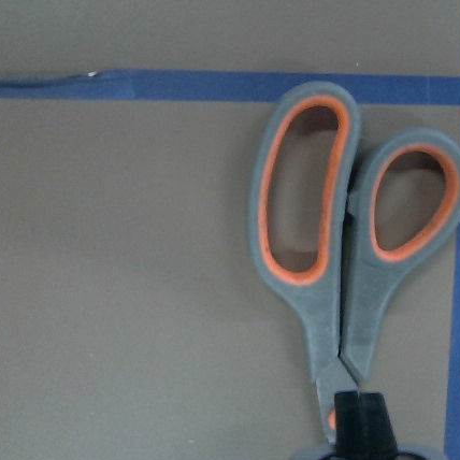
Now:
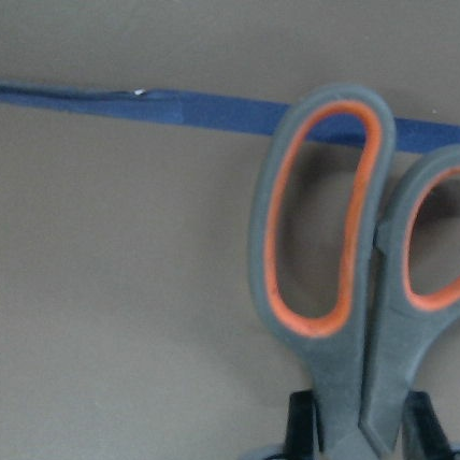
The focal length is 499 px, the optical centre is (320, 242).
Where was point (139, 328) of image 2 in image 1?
[120, 284]
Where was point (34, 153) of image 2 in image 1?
[7, 138]
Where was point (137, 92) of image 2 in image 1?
[90, 75]
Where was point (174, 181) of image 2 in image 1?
[134, 150]
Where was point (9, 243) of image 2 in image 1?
out of view
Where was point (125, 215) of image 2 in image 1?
[95, 185]
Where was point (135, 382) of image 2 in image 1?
[124, 332]
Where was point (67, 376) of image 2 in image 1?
[62, 334]
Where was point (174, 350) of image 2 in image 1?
[154, 300]
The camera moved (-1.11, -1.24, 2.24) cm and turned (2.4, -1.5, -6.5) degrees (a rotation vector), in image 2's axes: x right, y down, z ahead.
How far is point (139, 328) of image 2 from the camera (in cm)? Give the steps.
Match in image 1: (120, 284)
Lens distortion: small
Without the rotation = (120, 284) rotated by (-2.4, 1.5, 6.5) degrees = (130, 282)
Disparity in y = 282 − 328 = -46 px
Pixels from centre = 282 − 242 = 40 px
Depth = (focal length × move down − pixels from centre × move ahead) / disparity = (499 × (-1.24) − 40 × 2.24) / (-46) = (-618.76 − 89.6) / (-46) = -708.36 / (-46) = 15.4 cm
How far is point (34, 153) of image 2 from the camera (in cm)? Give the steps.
Match in image 1: (7, 138)
Lens distortion: small
Without the rotation = (7, 138) rotated by (-2.4, 1.5, 6.5) degrees = (40, 128)
Disparity in y = 128 − 153 = -25 px
Pixels from centre = 128 − 242 = -114 px
Depth = (focal length × move down − pixels from centre × move ahead) / disparity = (499 × (-1.24) − (-114) × 2.24) / (-25) = (-618.76 − (-255.36)) / (-25) = -363.4 / (-25) = 14.5 cm
